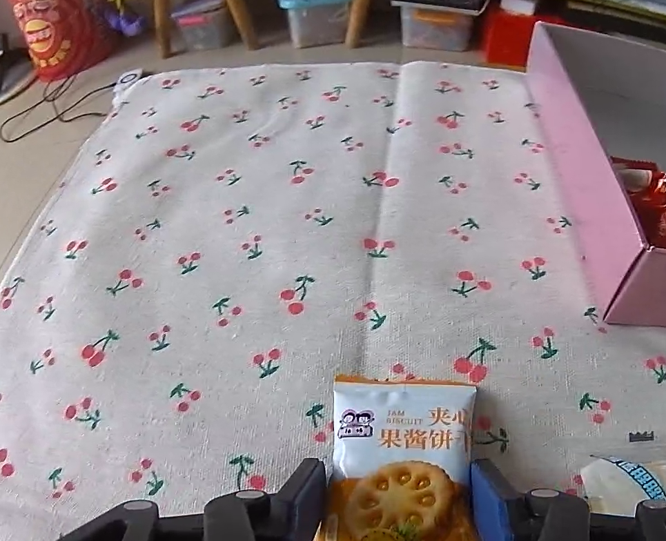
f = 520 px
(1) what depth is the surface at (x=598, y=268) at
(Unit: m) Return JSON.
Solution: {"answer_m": 0.188}
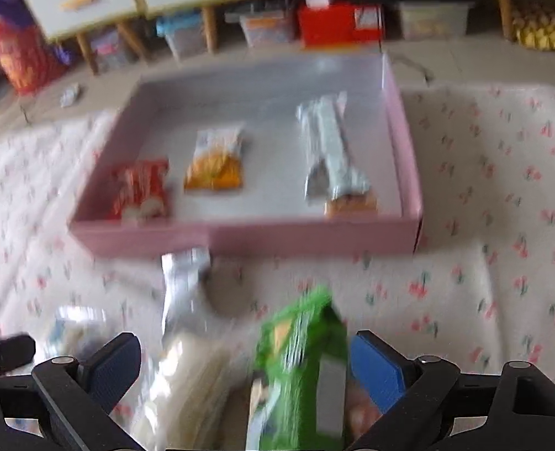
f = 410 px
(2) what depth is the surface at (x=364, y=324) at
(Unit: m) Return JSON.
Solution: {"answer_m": 0.247}
